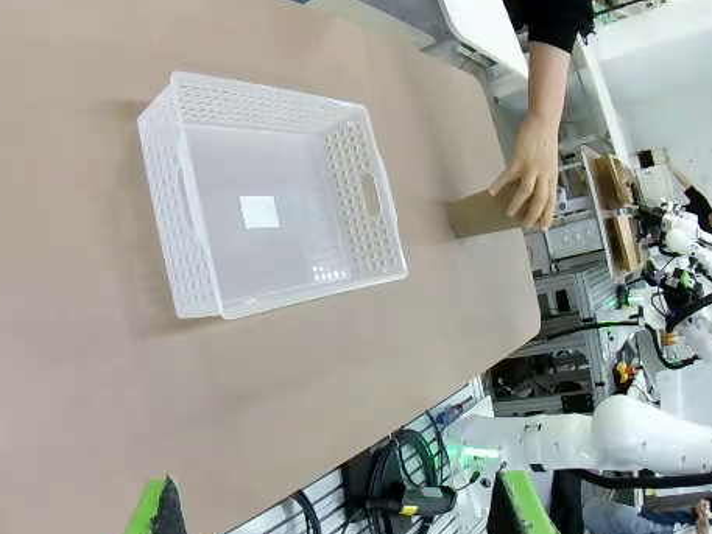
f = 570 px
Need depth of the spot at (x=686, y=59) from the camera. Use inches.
Looks like 149 in.
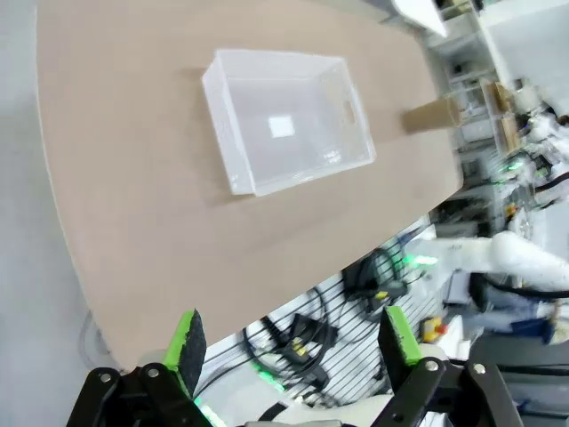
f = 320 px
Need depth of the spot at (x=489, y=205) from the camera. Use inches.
Looks like 88 in.
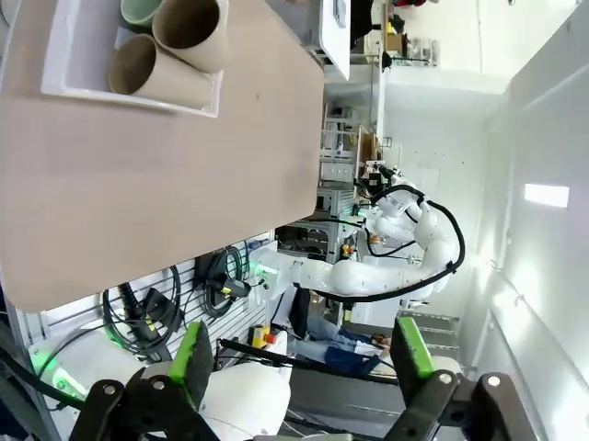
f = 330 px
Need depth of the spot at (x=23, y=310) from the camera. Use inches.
Looks like 11 in.
